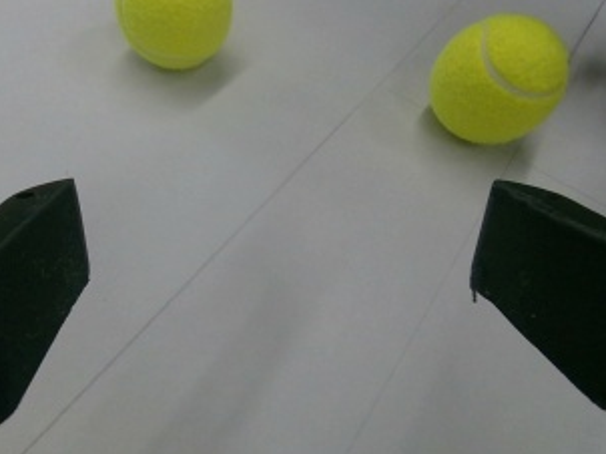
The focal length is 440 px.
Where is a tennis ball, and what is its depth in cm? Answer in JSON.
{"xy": [498, 77], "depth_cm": 21.3}
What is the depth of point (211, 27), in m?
0.237
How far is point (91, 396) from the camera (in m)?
0.164
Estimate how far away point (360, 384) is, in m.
0.177
